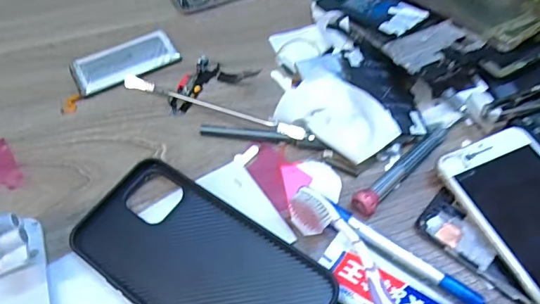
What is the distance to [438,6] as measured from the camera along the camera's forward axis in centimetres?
39.1

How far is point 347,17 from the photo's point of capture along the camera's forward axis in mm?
392

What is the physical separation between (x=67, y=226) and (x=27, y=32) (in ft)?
0.697

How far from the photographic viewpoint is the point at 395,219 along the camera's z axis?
1.002 ft

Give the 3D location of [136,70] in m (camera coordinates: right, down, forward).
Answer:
(-0.112, -0.069, 0.376)

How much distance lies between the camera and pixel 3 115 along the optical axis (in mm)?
359

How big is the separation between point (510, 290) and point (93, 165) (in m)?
0.293

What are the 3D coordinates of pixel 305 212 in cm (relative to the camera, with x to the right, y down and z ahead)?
(2.2, 3.8, 28.0)

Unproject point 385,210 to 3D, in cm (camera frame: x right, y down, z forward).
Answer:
(8.0, 4.0, 30.9)

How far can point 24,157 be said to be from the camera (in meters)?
0.330

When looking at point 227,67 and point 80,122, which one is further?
point 227,67

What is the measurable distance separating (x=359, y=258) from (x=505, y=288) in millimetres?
92

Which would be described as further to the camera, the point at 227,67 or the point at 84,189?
the point at 227,67

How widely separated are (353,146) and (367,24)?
0.399ft

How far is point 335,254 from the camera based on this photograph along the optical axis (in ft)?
0.935

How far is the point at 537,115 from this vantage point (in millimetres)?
344

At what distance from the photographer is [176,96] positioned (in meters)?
0.364

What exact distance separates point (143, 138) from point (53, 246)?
3.97 inches

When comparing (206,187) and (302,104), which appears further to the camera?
(302,104)

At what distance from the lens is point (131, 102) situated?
36.3 centimetres

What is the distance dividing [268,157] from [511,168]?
173 mm

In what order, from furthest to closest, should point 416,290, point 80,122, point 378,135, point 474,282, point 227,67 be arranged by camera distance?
point 227,67 > point 80,122 > point 378,135 > point 474,282 > point 416,290

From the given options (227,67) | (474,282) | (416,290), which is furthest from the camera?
(227,67)
